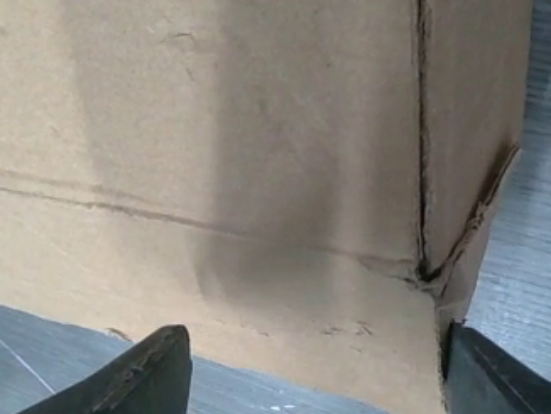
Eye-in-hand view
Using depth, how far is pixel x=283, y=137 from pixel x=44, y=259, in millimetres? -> Around 89 millimetres.
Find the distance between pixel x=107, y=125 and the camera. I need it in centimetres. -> Around 13.7 centimetres.
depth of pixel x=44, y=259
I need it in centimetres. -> Around 17.6 centimetres.
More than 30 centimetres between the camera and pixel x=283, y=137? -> No.
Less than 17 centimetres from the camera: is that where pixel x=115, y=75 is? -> Yes.
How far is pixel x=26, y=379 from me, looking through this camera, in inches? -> Around 16.1 inches.
